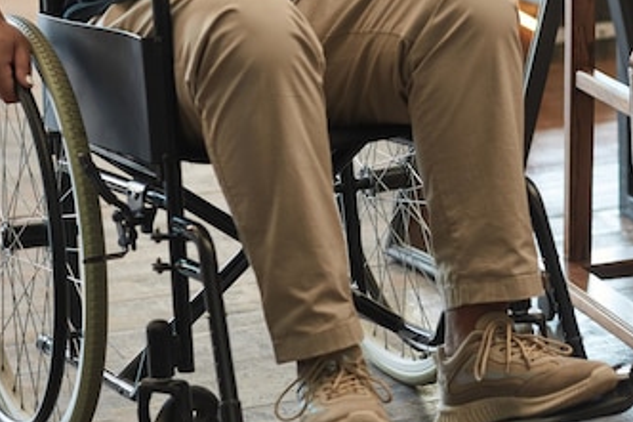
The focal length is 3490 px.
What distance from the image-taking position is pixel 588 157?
197 inches

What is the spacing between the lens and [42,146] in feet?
12.2

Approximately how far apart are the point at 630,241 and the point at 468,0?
2.21 metres

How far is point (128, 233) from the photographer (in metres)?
3.87

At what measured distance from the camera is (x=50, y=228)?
373cm

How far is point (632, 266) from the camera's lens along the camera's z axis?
5278 mm

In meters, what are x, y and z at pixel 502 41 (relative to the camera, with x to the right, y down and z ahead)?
(0.19, -0.18, 3.66)

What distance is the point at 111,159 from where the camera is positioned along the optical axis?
155 inches

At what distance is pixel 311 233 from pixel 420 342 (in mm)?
780

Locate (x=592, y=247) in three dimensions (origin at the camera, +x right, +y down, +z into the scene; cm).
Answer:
(43, 6, 545)

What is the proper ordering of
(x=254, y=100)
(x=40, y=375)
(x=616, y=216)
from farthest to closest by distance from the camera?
1. (x=616, y=216)
2. (x=40, y=375)
3. (x=254, y=100)

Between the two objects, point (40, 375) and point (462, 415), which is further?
point (40, 375)

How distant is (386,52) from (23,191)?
9.65ft

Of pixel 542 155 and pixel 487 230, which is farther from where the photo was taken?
pixel 542 155

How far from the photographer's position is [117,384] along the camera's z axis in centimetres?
395

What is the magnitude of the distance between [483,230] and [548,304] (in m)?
0.31

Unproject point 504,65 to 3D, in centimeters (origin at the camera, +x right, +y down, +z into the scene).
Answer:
(20, -15, 366)

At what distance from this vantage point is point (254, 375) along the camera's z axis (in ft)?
15.6

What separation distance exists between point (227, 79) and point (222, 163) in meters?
0.09

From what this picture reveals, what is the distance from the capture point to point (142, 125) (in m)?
3.62

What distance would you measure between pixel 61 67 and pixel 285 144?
0.39m

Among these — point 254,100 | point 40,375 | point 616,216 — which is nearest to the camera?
point 254,100

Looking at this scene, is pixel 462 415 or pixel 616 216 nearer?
pixel 462 415
